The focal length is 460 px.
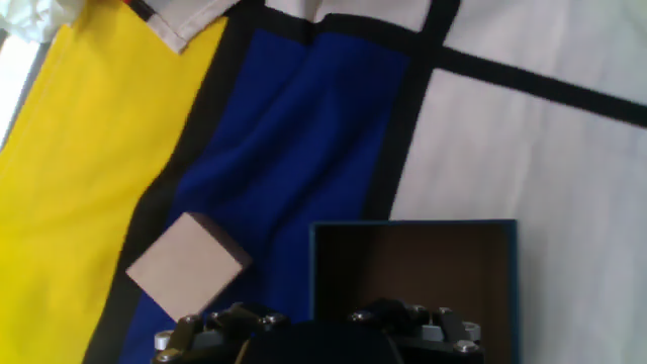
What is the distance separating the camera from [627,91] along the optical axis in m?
0.387

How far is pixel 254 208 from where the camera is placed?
37.1cm

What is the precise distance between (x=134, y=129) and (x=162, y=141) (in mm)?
25

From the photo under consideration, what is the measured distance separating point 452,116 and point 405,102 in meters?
0.041

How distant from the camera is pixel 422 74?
38.5 centimetres

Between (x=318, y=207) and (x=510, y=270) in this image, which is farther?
(x=318, y=207)

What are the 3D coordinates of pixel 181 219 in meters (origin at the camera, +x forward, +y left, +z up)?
(0.326, 0.104, -0.030)

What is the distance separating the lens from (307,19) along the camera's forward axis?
0.386 m

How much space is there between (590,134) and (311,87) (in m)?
0.237

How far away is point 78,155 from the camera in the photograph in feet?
1.252

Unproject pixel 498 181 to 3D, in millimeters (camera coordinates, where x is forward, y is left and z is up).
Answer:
(383, -144, -3)

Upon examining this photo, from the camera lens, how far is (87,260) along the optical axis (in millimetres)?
375

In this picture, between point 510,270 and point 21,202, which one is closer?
point 510,270

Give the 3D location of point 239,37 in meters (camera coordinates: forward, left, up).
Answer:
(0.387, 0.074, 0.118)

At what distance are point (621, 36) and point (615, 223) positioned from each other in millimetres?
159

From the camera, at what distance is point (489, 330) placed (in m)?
0.356

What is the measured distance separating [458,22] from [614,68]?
138mm

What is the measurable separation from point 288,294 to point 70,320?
178 mm

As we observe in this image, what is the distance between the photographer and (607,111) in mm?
386

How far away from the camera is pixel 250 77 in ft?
1.262
